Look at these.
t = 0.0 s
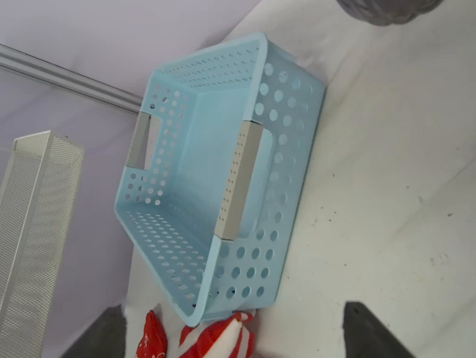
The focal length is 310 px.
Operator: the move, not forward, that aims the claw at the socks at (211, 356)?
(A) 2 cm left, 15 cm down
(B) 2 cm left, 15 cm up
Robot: A
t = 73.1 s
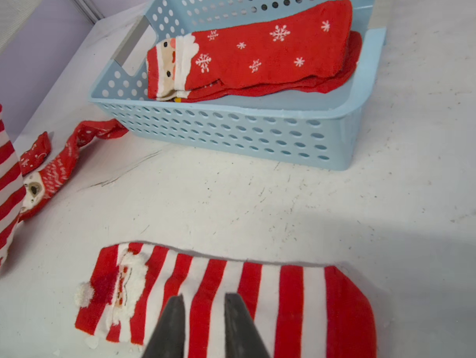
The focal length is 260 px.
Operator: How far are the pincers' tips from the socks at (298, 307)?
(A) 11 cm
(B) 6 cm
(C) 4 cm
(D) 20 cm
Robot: A
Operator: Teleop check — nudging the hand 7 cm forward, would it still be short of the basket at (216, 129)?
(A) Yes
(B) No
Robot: A
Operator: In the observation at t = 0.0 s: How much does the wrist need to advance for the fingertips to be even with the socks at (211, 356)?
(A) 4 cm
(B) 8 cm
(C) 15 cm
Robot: B
